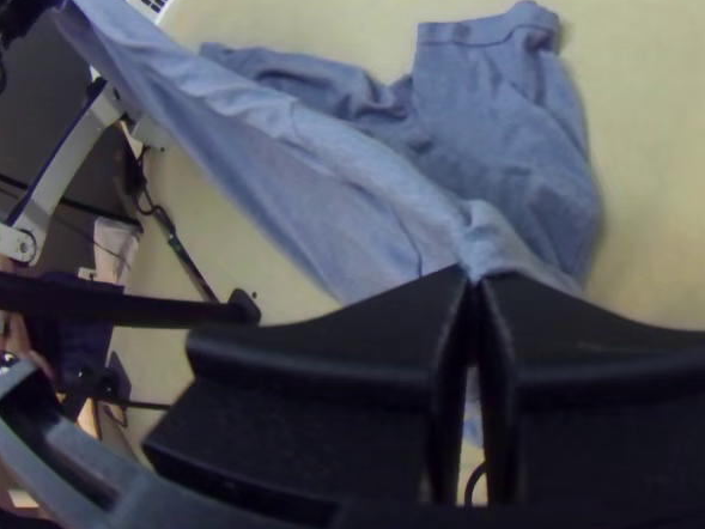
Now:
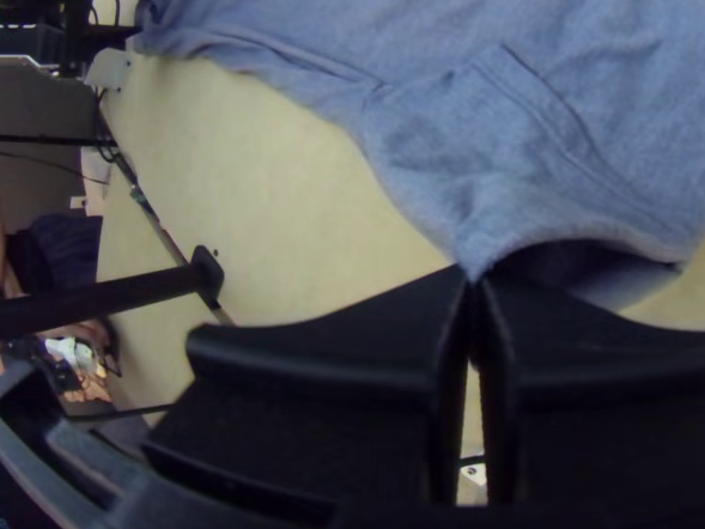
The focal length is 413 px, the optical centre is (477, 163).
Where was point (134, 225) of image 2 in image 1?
[168, 271]
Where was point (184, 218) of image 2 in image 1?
[225, 265]
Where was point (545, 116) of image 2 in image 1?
[556, 159]
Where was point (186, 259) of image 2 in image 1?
[220, 304]
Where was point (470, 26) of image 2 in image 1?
[494, 96]
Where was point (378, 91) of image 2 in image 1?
[419, 148]
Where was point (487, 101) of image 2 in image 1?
[509, 151]
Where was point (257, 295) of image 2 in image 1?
hidden
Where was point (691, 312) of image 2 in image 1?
[695, 315]
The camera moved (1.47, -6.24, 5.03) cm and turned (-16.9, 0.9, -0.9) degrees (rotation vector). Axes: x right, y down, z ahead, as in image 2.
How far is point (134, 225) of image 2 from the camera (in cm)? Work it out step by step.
In image 1: (168, 271)
Lens distortion: too large to triangulate
Estimated depth ≈ 37.4 cm
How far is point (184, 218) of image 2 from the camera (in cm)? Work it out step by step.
In image 1: (225, 265)
Lens distortion: too large to triangulate
Estimated depth ≈ 34.1 cm
